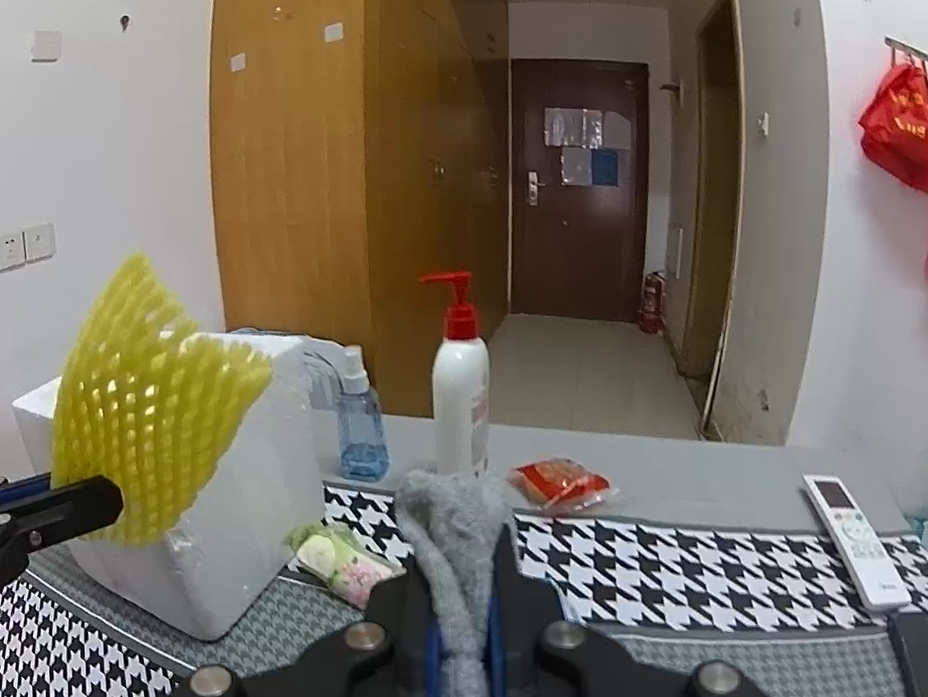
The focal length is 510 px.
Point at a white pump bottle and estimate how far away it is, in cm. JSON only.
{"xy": [462, 395], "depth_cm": 39.6}
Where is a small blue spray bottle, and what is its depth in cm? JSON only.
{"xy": [361, 428], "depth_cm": 46.8}
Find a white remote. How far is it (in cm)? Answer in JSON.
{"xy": [856, 539], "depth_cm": 32.8}
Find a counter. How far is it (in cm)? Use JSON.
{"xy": [667, 572], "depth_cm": 35.2}
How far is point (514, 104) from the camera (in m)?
3.319
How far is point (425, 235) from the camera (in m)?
1.924
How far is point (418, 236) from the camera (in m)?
1.859
